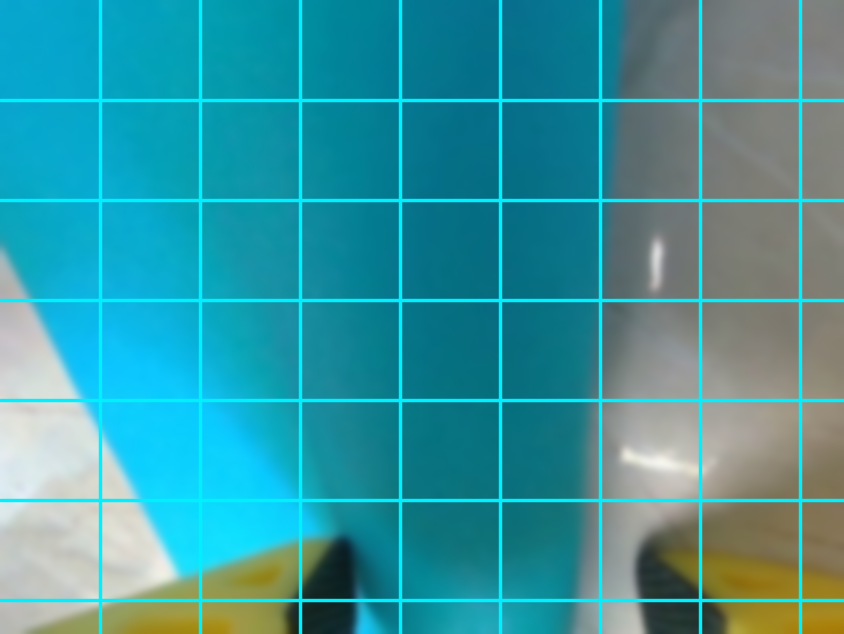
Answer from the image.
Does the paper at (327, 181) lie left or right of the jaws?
To reach the paper at (327, 181), the hand has to go left.
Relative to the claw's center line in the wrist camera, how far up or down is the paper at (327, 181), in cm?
On the wrist cam picture, the paper at (327, 181) is away from where the fingers aim, vertically, by 5.3 cm up.
